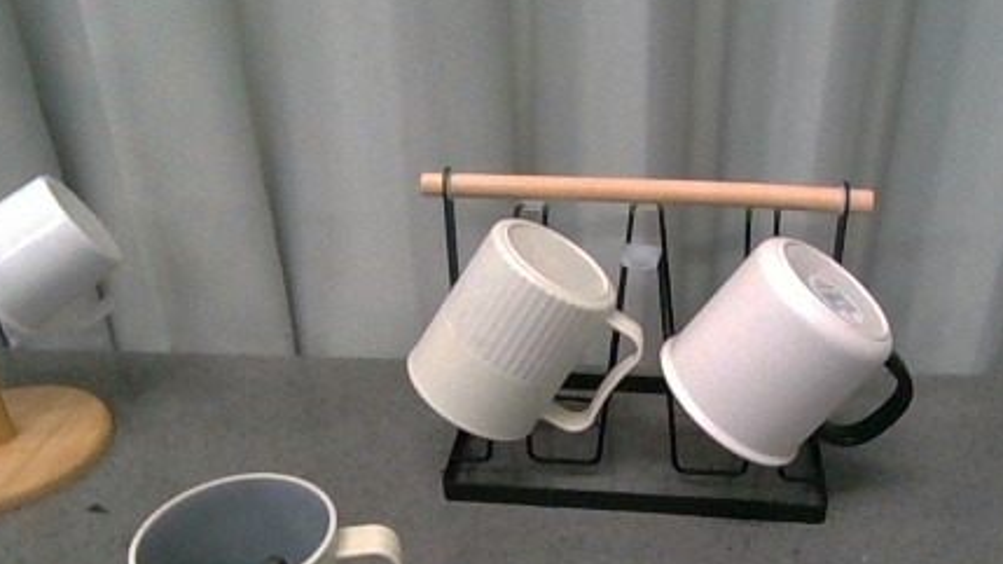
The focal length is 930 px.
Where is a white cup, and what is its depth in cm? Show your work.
Location: (33, 256)
Endpoints: (0, 202), (74, 327)
Size in the image = √((74 - 0)² + (327 - 202)²) = 145 px
Real size ≈ 8.3 cm
Depth = focal length · real size / size in the image = 930 · 8.3 / 145 = 53.2 cm
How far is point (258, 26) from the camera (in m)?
0.603
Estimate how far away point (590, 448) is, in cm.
60.2
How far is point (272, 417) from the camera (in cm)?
63.7
